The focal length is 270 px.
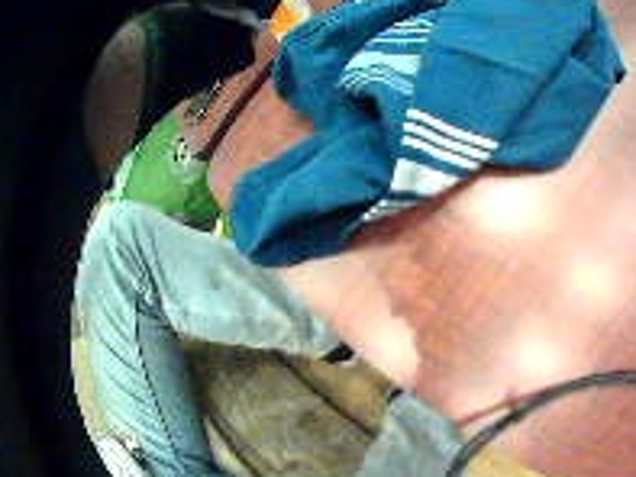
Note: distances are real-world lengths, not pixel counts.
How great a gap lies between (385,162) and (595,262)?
155 mm

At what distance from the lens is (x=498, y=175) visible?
0.14 m

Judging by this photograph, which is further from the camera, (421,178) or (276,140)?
(276,140)

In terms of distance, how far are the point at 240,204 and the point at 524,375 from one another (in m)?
0.27

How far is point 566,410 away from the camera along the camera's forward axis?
9.4 cm

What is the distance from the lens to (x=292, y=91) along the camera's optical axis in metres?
0.24

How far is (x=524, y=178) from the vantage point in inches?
5.27

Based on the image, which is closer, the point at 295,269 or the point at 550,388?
the point at 550,388

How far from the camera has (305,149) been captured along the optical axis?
0.702 feet

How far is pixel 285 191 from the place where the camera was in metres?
0.19

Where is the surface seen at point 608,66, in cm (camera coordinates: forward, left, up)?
(7.5, -16.7, 13.6)

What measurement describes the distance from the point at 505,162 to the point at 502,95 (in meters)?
0.04

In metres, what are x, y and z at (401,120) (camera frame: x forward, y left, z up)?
(0.133, -0.040, 0.065)

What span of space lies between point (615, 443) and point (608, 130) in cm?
26.3

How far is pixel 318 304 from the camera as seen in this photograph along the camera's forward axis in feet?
0.70

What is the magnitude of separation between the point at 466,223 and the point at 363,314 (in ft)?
0.33

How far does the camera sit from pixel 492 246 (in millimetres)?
142

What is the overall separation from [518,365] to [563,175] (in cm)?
13.9

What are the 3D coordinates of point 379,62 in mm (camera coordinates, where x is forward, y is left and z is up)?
(155, -27, 119)

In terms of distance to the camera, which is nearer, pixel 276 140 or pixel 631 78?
pixel 631 78

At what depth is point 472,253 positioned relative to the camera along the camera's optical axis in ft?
0.49
